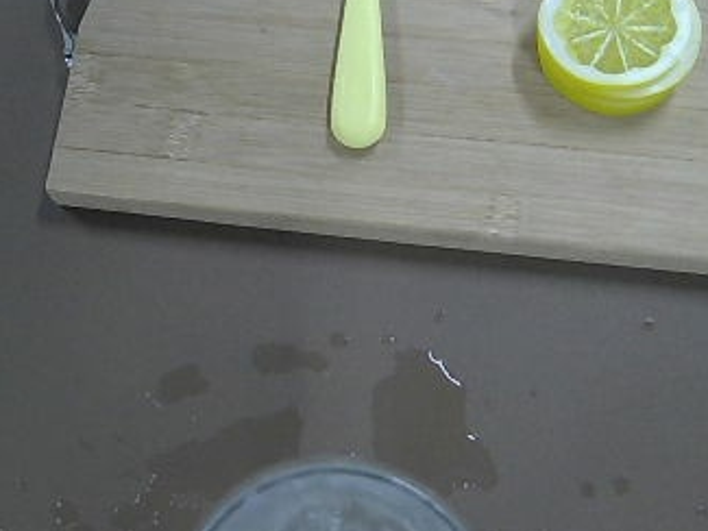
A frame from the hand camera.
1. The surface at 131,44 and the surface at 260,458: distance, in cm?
18
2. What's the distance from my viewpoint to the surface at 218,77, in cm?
42
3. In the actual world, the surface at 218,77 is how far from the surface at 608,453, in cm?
22
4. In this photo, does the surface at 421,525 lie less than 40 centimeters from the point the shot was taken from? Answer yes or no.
Yes
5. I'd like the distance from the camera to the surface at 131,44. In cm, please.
43
